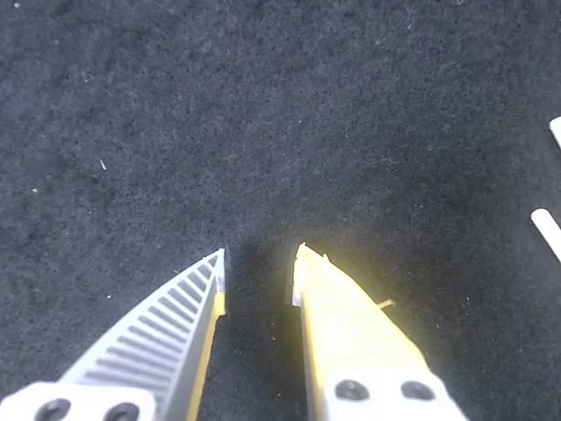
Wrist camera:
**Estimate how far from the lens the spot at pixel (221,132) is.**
The photo places the spot at pixel (221,132) at a depth of 5.2 in.

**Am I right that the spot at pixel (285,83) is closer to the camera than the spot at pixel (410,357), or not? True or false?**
False.

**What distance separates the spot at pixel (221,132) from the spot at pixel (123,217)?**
In the real scene, the spot at pixel (221,132) and the spot at pixel (123,217) are separated by 1.7 in, point to point.

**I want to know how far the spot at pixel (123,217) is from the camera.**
Relative to the camera, the spot at pixel (123,217) sits at a depth of 5.1 in.

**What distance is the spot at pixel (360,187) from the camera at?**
The distance between the camera and the spot at pixel (360,187) comes out to 5.4 in.

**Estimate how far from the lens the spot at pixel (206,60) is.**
The distance between the camera and the spot at pixel (206,60) comes out to 5.1 in.

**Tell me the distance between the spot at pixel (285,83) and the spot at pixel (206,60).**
Between the spot at pixel (285,83) and the spot at pixel (206,60), the distance is 1.1 in.

